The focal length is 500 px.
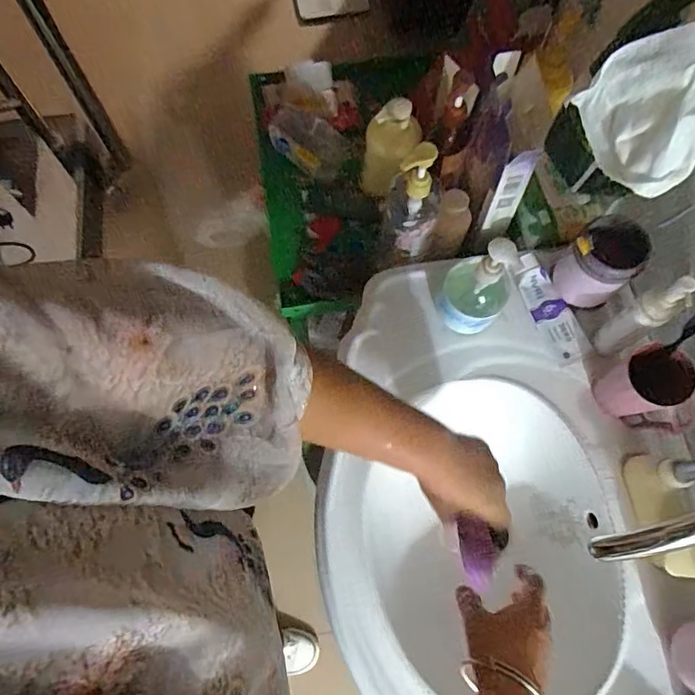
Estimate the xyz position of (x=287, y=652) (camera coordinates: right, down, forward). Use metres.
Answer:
(-0.139, 0.707, 1.128)

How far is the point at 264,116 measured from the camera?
37.50 inches

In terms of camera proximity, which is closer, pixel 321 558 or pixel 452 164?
pixel 321 558

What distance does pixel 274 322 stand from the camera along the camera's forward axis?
350mm

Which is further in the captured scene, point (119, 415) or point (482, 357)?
point (482, 357)

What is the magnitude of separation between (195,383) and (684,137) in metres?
0.456

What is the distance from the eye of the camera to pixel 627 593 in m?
0.605

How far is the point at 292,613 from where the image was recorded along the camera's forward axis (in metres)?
1.175

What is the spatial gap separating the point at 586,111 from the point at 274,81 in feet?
2.105

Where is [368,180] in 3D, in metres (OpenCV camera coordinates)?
(0.036, -0.287, 0.889)

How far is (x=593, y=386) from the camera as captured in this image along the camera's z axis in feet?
2.248

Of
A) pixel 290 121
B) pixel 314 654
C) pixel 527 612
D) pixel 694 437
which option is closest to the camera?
pixel 527 612

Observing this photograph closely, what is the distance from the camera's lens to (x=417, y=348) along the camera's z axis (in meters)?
0.706

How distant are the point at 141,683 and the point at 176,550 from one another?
0.224 ft

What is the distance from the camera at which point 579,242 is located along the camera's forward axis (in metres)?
0.601

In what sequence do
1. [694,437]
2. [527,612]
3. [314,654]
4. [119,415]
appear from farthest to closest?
[314,654], [694,437], [527,612], [119,415]

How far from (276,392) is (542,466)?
1.677 feet

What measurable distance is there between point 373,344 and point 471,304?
0.471 feet

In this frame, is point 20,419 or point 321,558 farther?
point 321,558

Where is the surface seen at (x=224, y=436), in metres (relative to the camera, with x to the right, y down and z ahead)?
(-0.090, 0.065, 0.363)

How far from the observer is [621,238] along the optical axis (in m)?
0.623

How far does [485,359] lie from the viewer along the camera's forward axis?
70.9cm

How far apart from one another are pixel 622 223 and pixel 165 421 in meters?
0.586
